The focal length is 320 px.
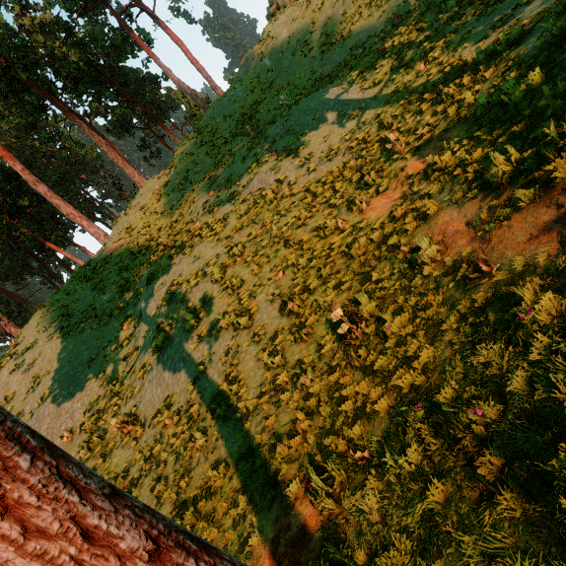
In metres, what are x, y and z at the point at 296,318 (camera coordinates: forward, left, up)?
(7.70, -0.33, -0.87)

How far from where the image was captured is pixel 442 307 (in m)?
4.67

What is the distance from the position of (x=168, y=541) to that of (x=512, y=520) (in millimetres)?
2705

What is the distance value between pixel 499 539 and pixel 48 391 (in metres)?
16.3

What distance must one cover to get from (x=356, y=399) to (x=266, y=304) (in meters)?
4.44

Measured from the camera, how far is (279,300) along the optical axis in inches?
342

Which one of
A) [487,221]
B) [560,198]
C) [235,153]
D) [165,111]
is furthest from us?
[165,111]

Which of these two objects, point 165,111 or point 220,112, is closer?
point 220,112

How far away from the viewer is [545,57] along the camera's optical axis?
6859mm

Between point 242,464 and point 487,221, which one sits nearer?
point 487,221

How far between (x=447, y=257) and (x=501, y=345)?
2.31 meters

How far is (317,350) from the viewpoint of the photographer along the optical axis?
21.5 ft

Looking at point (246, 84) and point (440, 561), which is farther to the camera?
point (246, 84)

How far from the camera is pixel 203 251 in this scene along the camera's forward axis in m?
13.5

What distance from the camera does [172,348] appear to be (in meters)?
10.5

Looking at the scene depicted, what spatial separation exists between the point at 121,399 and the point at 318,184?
1088 cm

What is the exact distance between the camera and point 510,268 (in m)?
3.97

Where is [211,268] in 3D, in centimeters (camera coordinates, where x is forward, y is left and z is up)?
(1188, 266, 51)

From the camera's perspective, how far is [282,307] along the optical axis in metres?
8.09

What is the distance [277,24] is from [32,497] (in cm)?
3302

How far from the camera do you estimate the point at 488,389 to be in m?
3.26

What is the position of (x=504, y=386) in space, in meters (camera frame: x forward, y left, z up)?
(3.09, -2.24, -1.05)

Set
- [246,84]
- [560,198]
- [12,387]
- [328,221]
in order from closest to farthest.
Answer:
1. [560,198]
2. [328,221]
3. [12,387]
4. [246,84]
